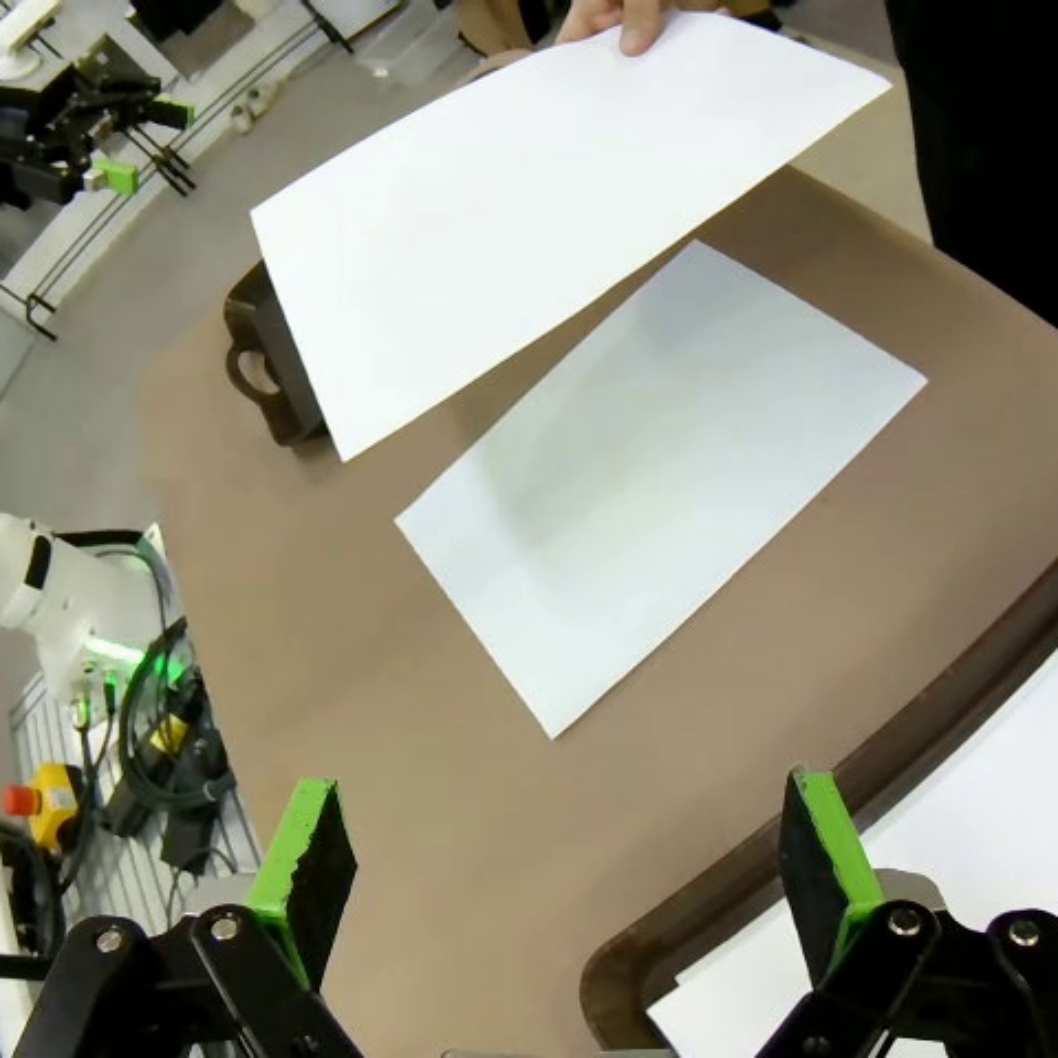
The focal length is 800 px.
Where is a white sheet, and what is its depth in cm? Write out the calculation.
Pixel: (719, 397)
Edges: (475, 632), (813, 309)
Apparent size = √((813 - 475)² + (632 - 309)²) = 468 px
True size ≈ 29.3 cm
Depth = focal length × true size / apparent size = 800 × 29.3 / 468 = 50.1 cm
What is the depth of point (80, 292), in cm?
354.9
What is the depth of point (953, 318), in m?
0.423
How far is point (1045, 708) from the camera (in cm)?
31.9
